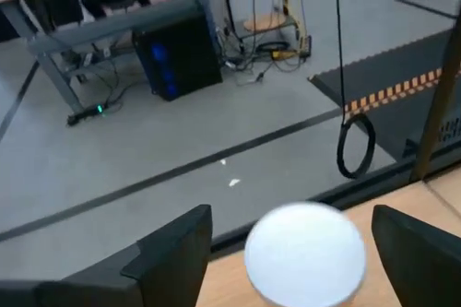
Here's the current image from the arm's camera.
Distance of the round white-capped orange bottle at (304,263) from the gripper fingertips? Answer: Around 1.5 centimeters to the round white-capped orange bottle at (304,263).
